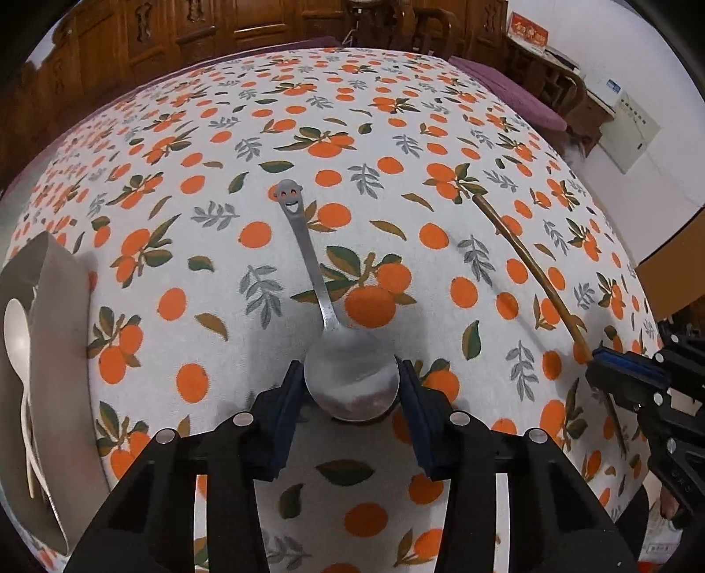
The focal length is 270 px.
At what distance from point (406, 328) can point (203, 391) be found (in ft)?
0.37

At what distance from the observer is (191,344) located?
0.420 feet

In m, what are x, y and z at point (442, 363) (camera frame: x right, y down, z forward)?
(0.049, 0.034, 0.138)

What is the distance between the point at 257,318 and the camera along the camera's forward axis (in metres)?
0.14

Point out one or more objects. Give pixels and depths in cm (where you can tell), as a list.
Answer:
- grey metal utensil tray [57, 335]
- white spoon [18, 335]
- steel spoon [350, 379]: 11.6 cm
- chopstick [525, 251]

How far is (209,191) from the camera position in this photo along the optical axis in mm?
171

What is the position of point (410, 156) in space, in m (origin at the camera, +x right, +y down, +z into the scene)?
(0.050, -0.122, 0.205)

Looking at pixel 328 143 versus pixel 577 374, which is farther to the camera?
pixel 328 143

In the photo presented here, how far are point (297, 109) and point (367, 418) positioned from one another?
0.923 feet

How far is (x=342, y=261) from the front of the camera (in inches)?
6.17

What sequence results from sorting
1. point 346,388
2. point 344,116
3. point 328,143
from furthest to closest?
point 344,116
point 328,143
point 346,388

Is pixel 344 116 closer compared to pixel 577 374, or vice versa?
pixel 577 374

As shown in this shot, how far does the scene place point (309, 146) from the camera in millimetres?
199

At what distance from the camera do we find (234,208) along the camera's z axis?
0.17 metres

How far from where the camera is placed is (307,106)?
23.1 centimetres

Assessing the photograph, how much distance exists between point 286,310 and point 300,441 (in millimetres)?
68

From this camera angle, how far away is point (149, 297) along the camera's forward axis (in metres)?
0.14

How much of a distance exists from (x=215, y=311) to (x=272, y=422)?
3.33 inches
